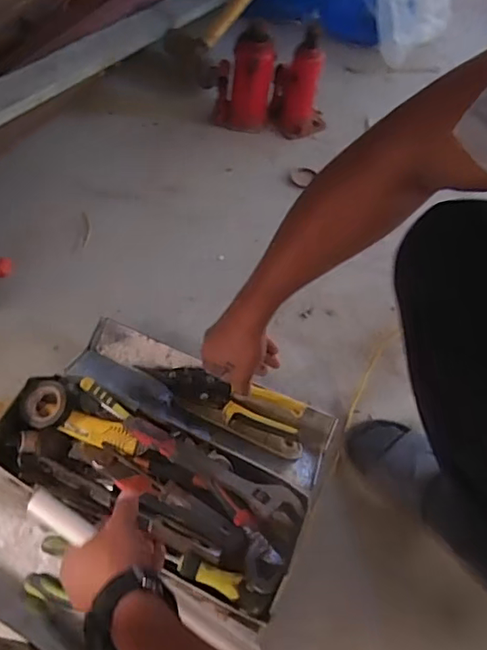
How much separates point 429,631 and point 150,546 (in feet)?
1.23

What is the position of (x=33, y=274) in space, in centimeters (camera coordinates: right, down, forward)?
(-36.4, -9.0, 85.8)

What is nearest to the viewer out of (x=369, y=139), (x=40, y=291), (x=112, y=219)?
(x=369, y=139)

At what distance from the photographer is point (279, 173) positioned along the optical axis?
1050 mm

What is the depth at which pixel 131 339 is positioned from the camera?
76.4 centimetres

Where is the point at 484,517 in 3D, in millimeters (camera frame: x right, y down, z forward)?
(256, 203, 593)

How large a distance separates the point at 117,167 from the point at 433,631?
0.89 metres

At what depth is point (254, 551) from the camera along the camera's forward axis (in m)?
0.58

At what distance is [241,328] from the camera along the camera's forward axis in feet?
1.90

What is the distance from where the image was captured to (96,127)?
102.1cm

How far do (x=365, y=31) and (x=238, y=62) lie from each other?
0.54m

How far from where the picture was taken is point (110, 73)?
1059mm

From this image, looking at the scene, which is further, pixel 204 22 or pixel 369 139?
pixel 204 22

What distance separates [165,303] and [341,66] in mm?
872

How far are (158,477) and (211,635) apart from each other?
19.0 centimetres

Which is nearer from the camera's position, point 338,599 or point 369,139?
point 369,139

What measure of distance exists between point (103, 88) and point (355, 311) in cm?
69.7

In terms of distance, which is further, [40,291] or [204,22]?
[204,22]

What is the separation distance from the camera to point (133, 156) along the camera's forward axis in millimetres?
1000

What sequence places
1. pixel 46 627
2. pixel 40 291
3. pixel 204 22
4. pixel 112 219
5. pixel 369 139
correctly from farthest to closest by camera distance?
pixel 204 22 → pixel 112 219 → pixel 40 291 → pixel 46 627 → pixel 369 139

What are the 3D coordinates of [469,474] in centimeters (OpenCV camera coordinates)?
(24.0, 15.7, 58.8)

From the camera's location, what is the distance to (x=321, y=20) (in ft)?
4.38

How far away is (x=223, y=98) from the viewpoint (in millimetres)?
1096
